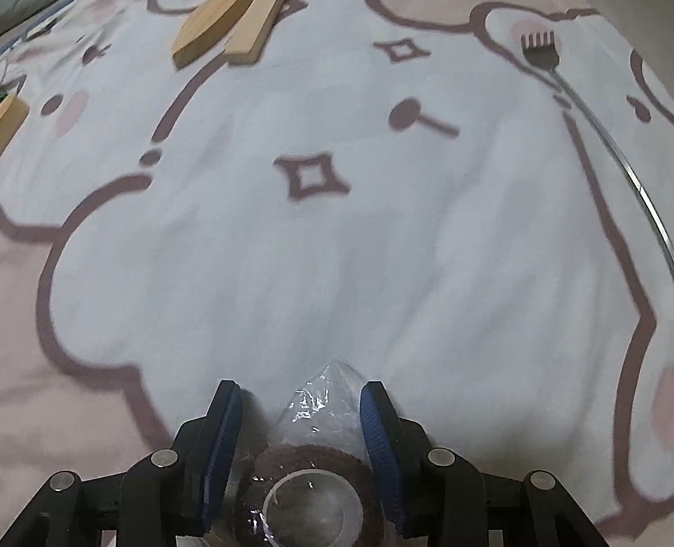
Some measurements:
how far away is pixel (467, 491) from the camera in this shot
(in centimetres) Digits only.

6.1

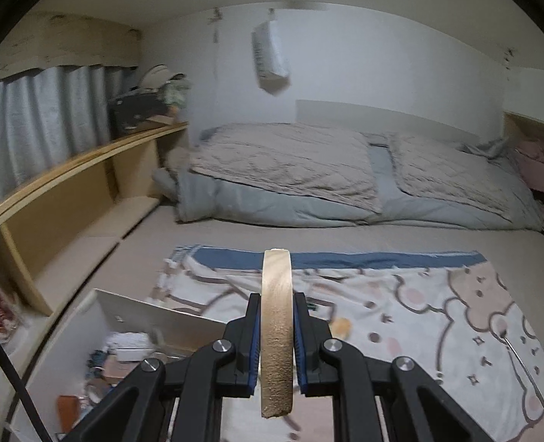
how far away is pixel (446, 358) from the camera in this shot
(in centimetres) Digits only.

29.8

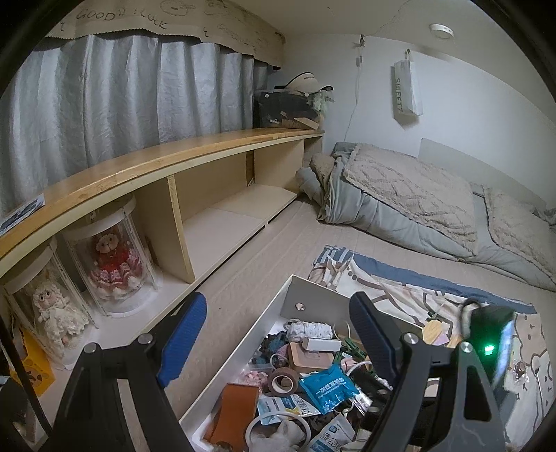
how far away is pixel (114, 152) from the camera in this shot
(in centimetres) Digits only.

43.4

